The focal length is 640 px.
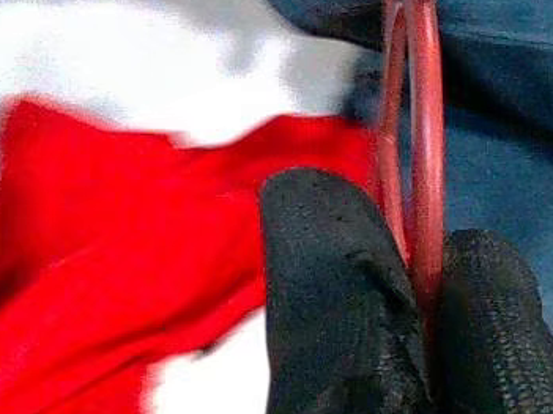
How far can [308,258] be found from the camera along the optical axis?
0.240 feet

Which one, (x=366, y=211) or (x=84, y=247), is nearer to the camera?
(x=366, y=211)

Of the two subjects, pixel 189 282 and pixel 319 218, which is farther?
pixel 189 282

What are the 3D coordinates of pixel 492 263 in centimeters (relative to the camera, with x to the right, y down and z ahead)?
(2.7, 0.7, 7.7)

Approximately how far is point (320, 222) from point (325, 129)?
0.774ft

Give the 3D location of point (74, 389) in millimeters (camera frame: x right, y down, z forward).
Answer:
(-62, 57, 210)

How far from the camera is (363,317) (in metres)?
0.063

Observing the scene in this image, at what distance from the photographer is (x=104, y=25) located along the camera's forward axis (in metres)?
0.380

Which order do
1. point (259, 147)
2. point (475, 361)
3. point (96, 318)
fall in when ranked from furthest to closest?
1. point (259, 147)
2. point (96, 318)
3. point (475, 361)

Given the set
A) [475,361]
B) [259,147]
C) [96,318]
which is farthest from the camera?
[259,147]

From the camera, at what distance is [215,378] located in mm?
201

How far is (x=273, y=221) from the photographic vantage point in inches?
3.28

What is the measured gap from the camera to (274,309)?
7.2 cm

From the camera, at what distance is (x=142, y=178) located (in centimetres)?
29.0

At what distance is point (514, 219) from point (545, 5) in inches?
2.96

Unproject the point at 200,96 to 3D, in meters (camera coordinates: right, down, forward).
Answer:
(-0.041, -0.061, 0.361)

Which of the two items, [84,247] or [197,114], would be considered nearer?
[84,247]

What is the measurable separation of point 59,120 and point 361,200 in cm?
25.6

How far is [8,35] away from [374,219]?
1.093ft

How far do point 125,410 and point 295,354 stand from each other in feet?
0.511

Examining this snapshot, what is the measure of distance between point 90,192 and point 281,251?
8.52 inches

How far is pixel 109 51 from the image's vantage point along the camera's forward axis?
36.8 cm

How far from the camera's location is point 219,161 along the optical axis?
0.302 m
